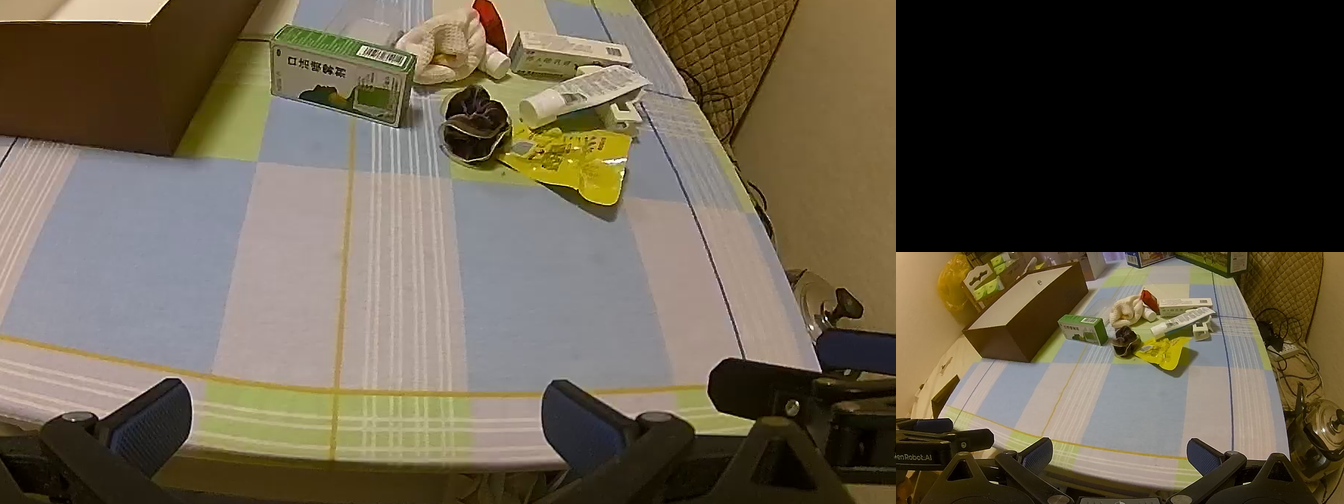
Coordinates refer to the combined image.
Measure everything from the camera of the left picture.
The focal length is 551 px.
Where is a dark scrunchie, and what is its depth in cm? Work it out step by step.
Position in the image: (474, 124)
Endpoints: (449, 155), (496, 100)
Span in the image = √((496 − 449)² + (155 − 100)²) = 72 px
Actual span ≈ 5.7 cm
Depth = focal length × actual span / span in the image = 551 × 5.7 / 72 = 43.6 cm
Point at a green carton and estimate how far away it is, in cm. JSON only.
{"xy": [342, 76], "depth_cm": 40.9}
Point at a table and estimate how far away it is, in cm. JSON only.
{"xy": [353, 241], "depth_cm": 35.8}
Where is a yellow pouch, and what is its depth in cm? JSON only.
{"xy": [574, 157], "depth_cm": 40.7}
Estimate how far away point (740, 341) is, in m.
0.33
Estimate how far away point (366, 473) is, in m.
0.28
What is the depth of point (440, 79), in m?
0.46
